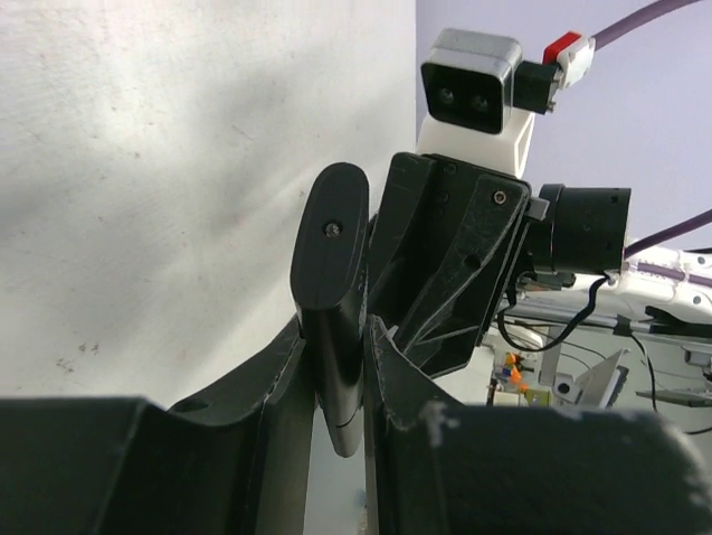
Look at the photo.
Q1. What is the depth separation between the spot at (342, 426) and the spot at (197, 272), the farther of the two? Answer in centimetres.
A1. 14.0

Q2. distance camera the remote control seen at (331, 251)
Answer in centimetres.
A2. 9.5

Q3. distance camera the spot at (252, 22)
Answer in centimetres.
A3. 30.4

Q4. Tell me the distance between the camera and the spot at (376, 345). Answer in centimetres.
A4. 11.1

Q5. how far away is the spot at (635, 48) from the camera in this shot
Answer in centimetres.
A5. 62.1

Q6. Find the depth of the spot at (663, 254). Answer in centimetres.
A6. 37.4

